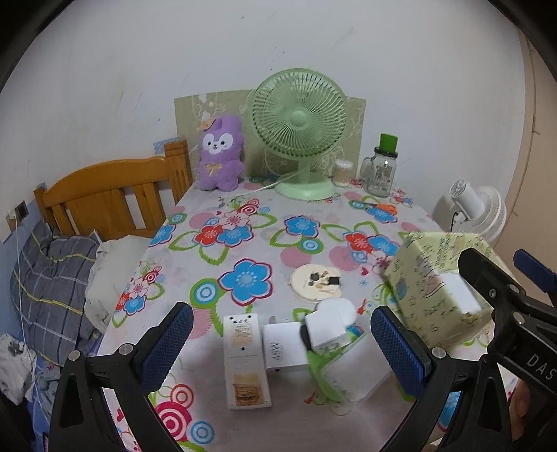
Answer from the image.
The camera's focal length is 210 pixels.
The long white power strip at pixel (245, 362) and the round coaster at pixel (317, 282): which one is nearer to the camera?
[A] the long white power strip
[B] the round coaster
[A]

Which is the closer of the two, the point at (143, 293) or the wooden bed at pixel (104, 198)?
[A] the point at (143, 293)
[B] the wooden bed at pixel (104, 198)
[A]

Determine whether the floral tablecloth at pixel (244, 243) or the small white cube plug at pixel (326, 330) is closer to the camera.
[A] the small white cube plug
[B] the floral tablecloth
[A]

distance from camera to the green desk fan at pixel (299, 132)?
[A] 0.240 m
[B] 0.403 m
[B]

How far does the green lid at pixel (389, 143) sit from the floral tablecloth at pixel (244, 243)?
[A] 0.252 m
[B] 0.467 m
[B]

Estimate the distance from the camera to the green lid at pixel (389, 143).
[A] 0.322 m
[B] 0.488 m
[B]

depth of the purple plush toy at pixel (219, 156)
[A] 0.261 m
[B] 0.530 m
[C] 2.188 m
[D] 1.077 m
[B]

